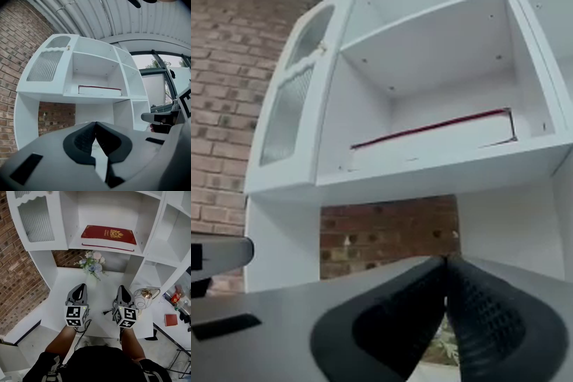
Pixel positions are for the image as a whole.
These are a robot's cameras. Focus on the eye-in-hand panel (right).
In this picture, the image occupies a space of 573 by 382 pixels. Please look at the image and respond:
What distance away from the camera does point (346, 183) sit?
0.396m

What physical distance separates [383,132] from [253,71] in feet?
2.535

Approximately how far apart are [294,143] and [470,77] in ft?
1.633

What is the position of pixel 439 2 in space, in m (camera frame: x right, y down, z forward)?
(0.158, -0.646, 0.535)

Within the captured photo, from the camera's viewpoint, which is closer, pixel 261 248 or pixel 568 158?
pixel 568 158

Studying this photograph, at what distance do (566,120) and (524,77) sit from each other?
0.667 ft

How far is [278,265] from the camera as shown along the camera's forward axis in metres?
0.628

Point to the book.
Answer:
(431, 132)

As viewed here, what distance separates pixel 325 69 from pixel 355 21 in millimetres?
223

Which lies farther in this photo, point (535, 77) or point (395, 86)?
point (395, 86)

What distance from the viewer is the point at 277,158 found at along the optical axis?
1.707 feet

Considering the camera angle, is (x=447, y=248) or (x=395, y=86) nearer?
(x=395, y=86)

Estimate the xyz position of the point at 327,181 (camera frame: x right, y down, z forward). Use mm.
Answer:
(-100, -16, 402)

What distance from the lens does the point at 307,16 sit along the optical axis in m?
0.650

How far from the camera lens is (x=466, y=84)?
0.519 m

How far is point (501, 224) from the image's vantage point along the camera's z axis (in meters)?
0.835

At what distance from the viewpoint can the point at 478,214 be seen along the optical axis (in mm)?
947

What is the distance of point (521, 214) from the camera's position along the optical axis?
753mm
